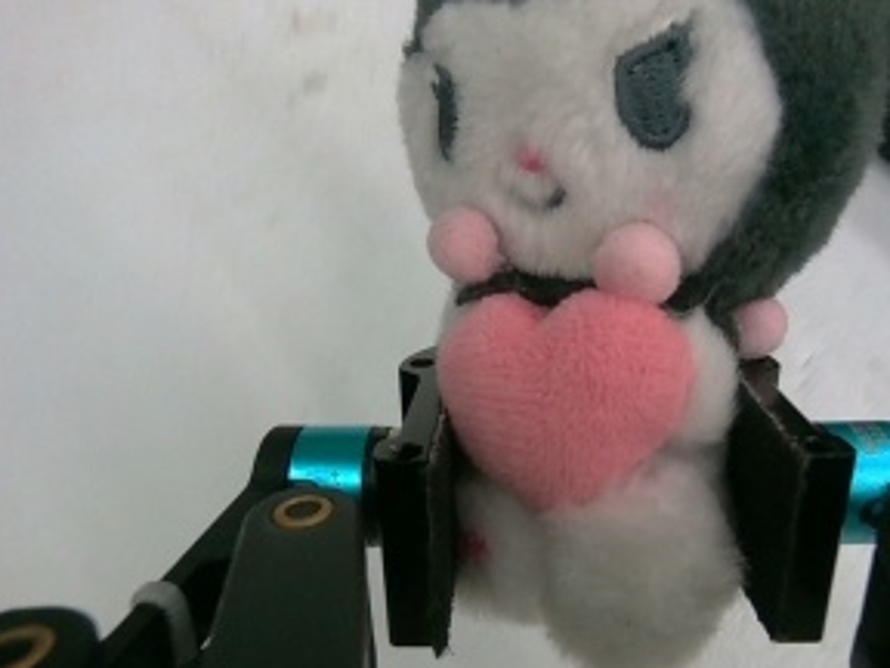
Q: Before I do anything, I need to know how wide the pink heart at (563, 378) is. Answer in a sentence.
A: The width across the pink heart at (563, 378) works out to 2.9 cm.
